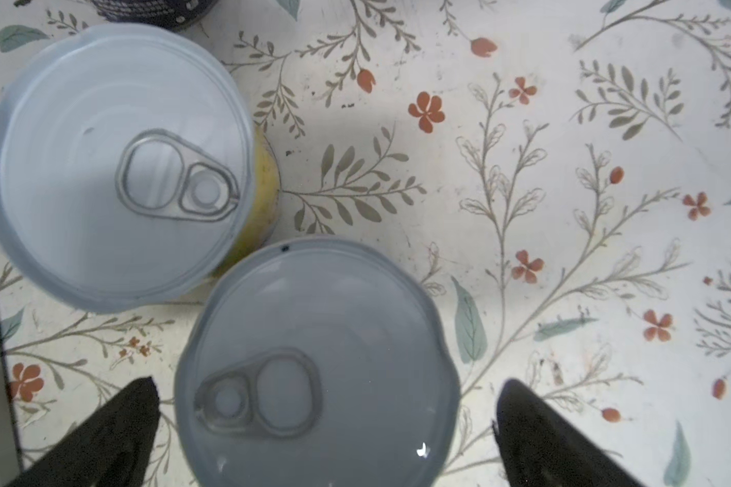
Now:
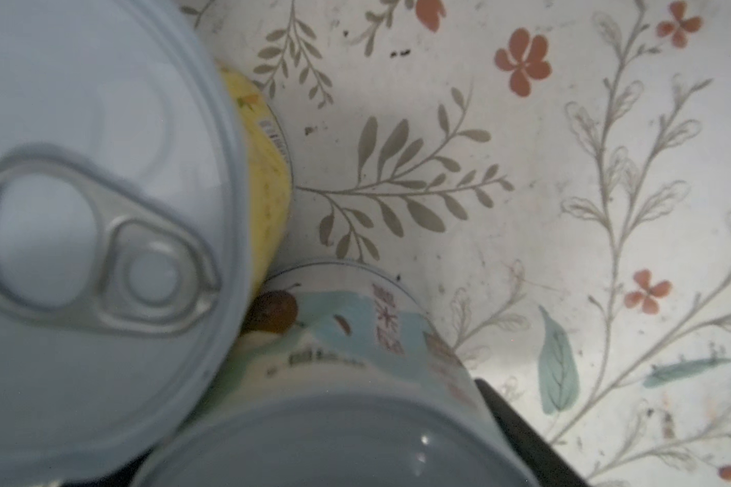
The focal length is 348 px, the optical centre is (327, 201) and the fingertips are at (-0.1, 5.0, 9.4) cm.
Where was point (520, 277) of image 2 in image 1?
[436, 255]
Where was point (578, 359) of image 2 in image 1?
[483, 318]
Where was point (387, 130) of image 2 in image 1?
[340, 153]
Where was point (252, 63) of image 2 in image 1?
[253, 110]
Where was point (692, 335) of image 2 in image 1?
[564, 300]
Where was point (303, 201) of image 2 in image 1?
[284, 200]
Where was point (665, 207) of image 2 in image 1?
[530, 206]
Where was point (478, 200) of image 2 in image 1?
[403, 200]
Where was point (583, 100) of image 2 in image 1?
[467, 135]
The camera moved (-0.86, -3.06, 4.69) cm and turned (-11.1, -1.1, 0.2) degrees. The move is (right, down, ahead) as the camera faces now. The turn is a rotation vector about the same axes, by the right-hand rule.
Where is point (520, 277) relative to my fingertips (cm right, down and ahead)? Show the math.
In image 1: (436, 255)
Lens distortion: small
With the camera's turn undone = (436, 255) rotated by (11.1, 1.1, -0.2) degrees = (442, 187)
Disparity in y = 187 - 277 = -90 px
Pixels from centre = 187 - 201 = -14 px
Depth = (focal length * move down - pixels from centre * move ahead) / disparity = (348 * (-3.06) - (-14) * 4.69) / (-90) = (-1064.88 - (-65.66)) / (-90) = -999.22 / (-90) = 11.1 cm
Right of the camera = (x - centre x) * depth / focal length = (520 - 327) * 11.1 / 348 = 6.2 cm
Down from the camera = (y - centre y) * depth / focal length = (277 - 201) * 11.1 / 348 = 2.4 cm
From the fingertips = (right, down, depth) - fingertips = (6.2, 2.4, 11.1) - (-0.1, 5.0, 9.4) = (6.3, -2.6, 1.7) cm
Between the fingers? no
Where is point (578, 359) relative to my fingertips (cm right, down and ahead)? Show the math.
In image 1: (483, 318)
Lens distortion: small
With the camera's turn undone = (483, 318) rotated by (11.1, 1.1, -0.2) degrees = (484, 247)
Disparity in y = 247 - 359 = -112 px
Pixels from centre = 247 - 201 = 46 px
Depth = (focal length * move down - pixels from centre * move ahead) / disparity = (348 * (-3.06) - 46 * 4.69) / (-112) = (-1064.88 - 215.74) / (-112) = -1280.62 / (-112) = 11.4 cm
Right of the camera ~ 8.3 cm
Down from the camera ~ 4.9 cm
From the fingertips = (right, down, depth) - fingertips = (8.3, 4.9, 11.4) - (-0.1, 5.0, 9.4) = (8.4, -0.1, 2.0) cm
Between the fingers? no
